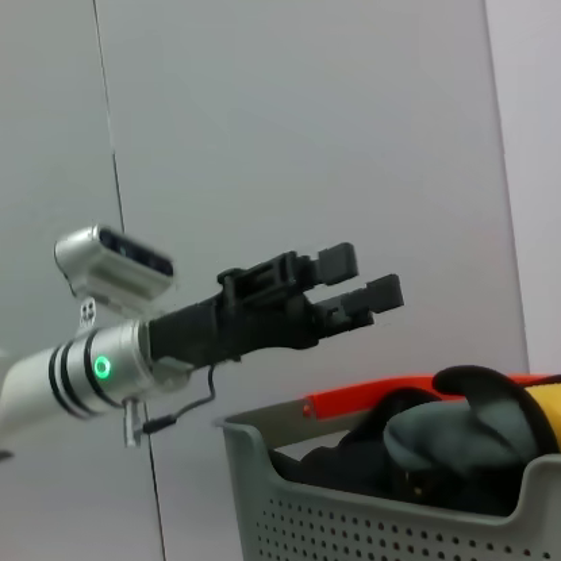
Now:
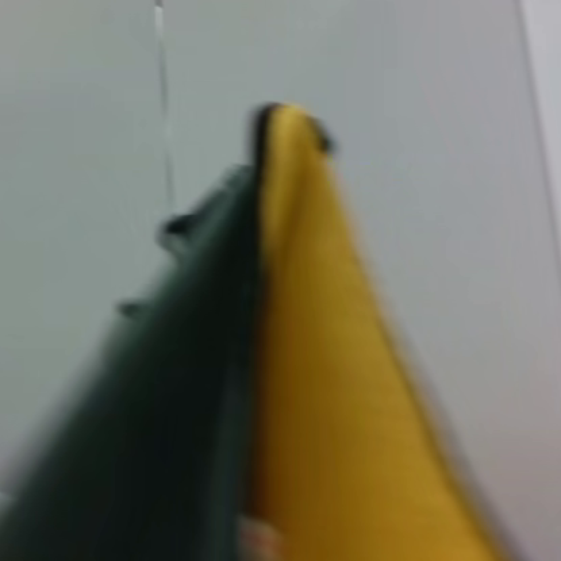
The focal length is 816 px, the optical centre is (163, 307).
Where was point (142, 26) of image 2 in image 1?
out of view
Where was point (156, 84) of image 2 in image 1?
out of view
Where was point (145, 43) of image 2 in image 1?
out of view
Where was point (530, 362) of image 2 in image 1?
[453, 168]
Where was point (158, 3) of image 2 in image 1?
out of view
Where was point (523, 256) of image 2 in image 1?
[448, 61]
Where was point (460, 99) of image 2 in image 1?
out of view
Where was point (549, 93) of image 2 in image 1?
out of view
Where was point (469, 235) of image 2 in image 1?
[395, 44]
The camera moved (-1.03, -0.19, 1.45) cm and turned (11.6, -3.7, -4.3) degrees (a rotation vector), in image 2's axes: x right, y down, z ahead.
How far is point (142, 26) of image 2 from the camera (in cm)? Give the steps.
In image 1: out of view, so can't triangulate
Depth by eye: about 84.7 cm
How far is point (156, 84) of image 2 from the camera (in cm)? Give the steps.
In image 1: out of view, so can't triangulate
Depth by eye: about 83.6 cm
